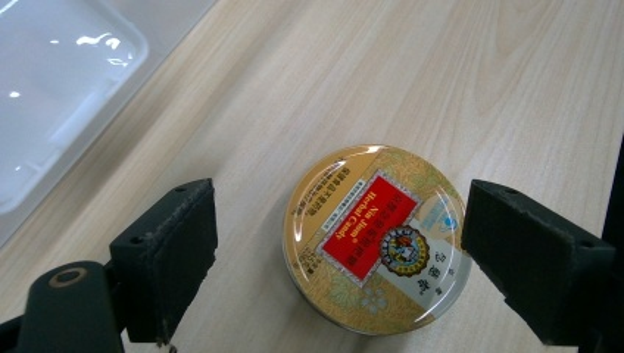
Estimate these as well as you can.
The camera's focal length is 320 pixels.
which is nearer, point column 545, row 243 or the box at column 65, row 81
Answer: point column 545, row 243
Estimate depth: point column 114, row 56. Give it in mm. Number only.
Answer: 105
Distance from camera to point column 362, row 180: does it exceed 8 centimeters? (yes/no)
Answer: yes
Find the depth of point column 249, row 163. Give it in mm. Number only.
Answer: 151
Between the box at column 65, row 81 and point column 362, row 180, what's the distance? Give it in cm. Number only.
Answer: 10.4
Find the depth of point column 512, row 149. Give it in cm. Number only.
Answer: 15.8
